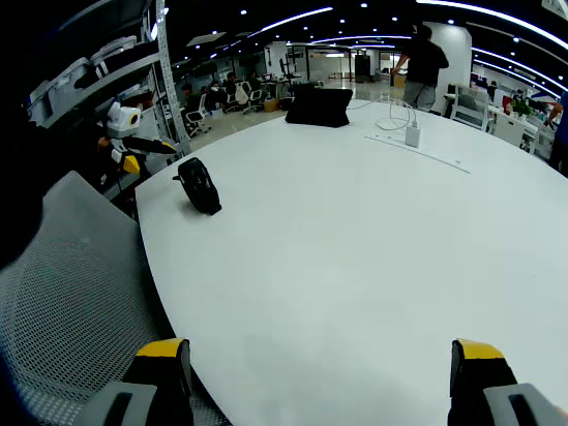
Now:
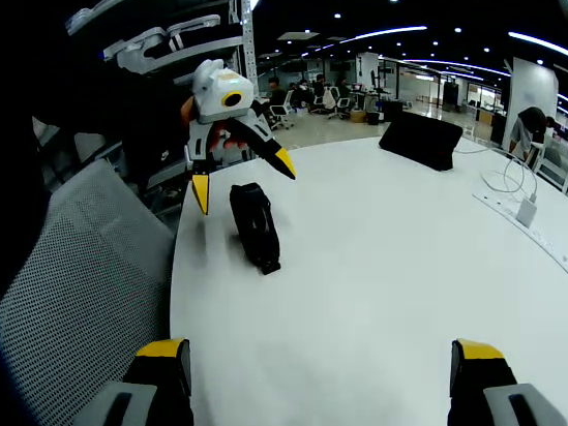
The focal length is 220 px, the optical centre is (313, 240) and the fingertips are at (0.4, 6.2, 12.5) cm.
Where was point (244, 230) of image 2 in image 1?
[192, 188]
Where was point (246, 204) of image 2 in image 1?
[190, 170]
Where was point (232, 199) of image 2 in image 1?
[180, 171]
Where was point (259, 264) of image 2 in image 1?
[206, 211]
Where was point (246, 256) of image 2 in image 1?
[196, 212]
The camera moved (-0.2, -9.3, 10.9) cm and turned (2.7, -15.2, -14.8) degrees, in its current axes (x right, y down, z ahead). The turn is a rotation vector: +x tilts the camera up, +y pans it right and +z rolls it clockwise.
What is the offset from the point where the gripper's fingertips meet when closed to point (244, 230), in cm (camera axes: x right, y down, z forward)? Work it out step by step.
In image 1: (192, 188)
Lens distortion: too large to triangulate
Depth ~ 24.7 cm
Right of the camera ~ -8.0 cm
Down from the camera ~ -1.2 cm
From the fingertips = (right, down, depth) - fingertips = (-8.0, -1.2, 24.7) - (0.4, 6.2, 12.5) = (-8.4, -7.4, 12.2) cm
Between the fingers? no
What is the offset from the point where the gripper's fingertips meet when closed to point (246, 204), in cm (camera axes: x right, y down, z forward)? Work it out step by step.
In image 1: (190, 170)
Lens distortion: too large to triangulate
Depth ~ 23.9 cm
Right of the camera ~ -7.6 cm
Down from the camera ~ -4.1 cm
From the fingertips = (right, down, depth) - fingertips = (-7.6, -4.1, 23.9) - (0.4, 6.2, 12.5) = (-8.0, -10.3, 11.4) cm
Between the fingers? no
